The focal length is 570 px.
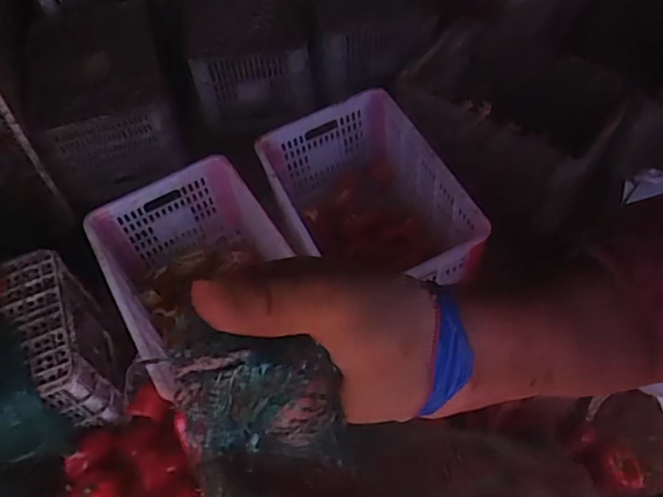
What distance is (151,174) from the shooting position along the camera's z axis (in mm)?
1676

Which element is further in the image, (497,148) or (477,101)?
(477,101)

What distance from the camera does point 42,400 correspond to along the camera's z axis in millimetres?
1076

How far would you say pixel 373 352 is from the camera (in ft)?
0.839

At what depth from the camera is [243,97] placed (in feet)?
5.683

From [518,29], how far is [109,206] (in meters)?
1.129

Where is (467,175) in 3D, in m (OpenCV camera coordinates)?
(0.358, -0.191, 1.511)

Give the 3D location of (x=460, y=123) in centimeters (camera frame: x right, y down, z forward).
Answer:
(34.4, -33.2, 153.0)

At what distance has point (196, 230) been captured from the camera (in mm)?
1467

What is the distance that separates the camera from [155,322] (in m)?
1.358

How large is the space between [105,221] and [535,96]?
1.186m

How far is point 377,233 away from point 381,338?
3.850ft

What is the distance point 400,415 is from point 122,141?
1448 millimetres

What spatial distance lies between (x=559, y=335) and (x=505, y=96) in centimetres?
142.7

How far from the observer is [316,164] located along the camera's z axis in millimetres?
1517

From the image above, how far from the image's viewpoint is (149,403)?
1.258 m

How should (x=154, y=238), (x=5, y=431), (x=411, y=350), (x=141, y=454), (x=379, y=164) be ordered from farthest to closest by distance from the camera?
(x=379, y=164) → (x=154, y=238) → (x=141, y=454) → (x=5, y=431) → (x=411, y=350)

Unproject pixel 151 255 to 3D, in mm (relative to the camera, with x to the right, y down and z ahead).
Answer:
(-455, 17, 1449)

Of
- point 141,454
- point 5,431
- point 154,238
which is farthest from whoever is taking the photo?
point 154,238

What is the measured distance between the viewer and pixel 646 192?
1258mm

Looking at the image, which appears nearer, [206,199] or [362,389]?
[362,389]

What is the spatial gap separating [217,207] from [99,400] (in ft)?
1.748
